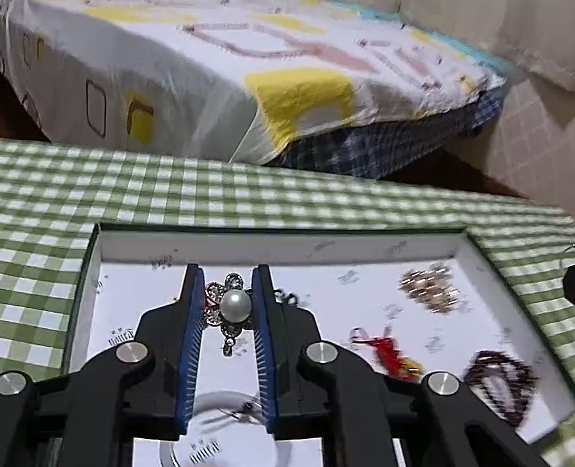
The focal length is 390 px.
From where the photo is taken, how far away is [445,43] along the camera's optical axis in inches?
56.74

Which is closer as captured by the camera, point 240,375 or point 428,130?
point 240,375

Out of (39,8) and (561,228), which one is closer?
(561,228)

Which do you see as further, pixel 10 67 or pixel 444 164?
pixel 444 164

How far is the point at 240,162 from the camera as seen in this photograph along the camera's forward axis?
479mm

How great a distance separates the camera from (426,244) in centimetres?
35.1

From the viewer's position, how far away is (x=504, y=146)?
61.03 inches

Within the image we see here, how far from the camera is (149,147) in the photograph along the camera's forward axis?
0.609 metres

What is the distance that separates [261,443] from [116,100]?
2.078 feet

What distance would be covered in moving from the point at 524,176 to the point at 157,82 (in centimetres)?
161.5

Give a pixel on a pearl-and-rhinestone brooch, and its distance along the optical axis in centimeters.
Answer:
[231,309], 12.4 centimeters

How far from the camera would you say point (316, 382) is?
0.076 meters

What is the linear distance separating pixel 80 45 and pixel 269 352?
33.29 inches

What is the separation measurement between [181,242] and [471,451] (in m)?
0.257

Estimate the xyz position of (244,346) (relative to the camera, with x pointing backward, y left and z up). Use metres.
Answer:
(-0.249, 0.026, -0.074)

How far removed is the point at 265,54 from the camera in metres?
0.591

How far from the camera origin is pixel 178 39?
0.562 metres

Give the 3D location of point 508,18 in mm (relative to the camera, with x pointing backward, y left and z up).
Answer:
(-1229, -927, 805)
